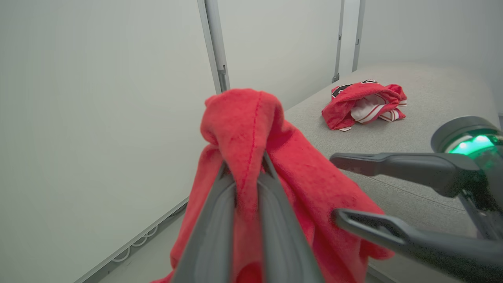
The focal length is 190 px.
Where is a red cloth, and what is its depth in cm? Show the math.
Location: (366, 101)
Opposite edges: (361, 82), (366, 123)
Size in the image = √((366 − 361)² + (123 − 82)²) = 41 px
Actual size ≈ 9.8 cm
Depth = focal length × actual size / size in the image = 190 × 9.8 / 41 = 45.4 cm
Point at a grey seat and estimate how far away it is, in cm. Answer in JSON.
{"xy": [449, 94], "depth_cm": 56.5}
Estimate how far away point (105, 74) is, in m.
0.46
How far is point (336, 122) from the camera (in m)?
0.48
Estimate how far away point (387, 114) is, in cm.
47.0
